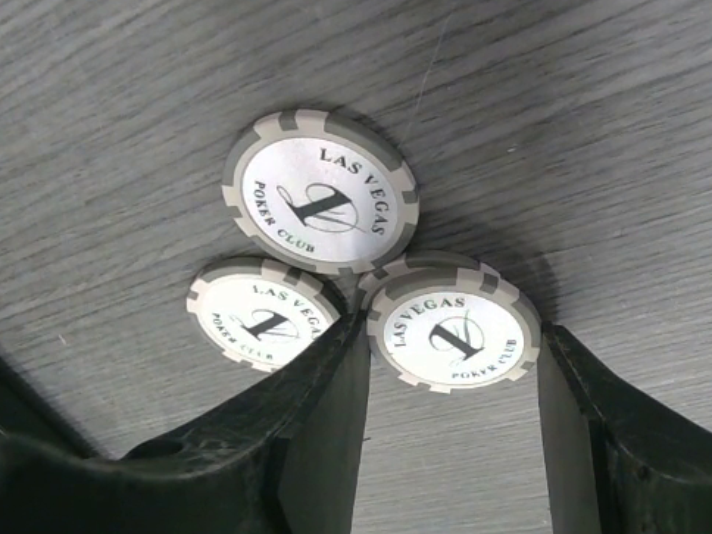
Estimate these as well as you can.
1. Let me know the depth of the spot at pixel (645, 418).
83 millimeters
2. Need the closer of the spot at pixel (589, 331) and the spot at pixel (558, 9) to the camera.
the spot at pixel (558, 9)
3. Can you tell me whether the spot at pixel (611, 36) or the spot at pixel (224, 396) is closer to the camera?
the spot at pixel (611, 36)
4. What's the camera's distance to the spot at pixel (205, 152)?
133 millimeters
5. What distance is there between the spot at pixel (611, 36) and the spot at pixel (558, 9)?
10 millimeters
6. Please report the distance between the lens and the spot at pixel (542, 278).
137 millimeters
